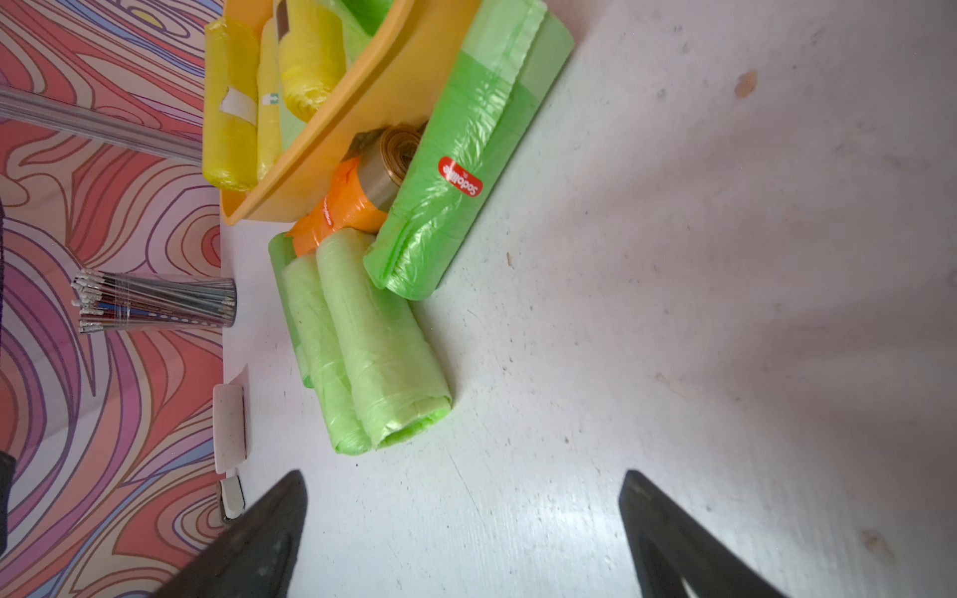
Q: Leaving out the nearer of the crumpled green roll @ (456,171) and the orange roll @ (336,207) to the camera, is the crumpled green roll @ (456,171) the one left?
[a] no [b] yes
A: a
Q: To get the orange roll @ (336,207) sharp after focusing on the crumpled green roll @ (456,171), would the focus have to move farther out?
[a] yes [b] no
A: a
